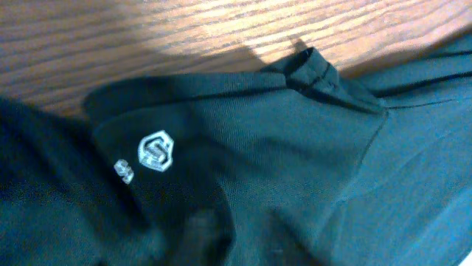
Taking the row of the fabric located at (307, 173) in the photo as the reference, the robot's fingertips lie below it.
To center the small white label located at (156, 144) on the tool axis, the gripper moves 0.036 m left and 0.020 m up.
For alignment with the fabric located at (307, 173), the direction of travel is right.
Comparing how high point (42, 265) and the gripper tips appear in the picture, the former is lower.
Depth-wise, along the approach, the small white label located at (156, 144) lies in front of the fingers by 0.025 m.
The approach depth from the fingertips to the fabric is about 0.045 m.
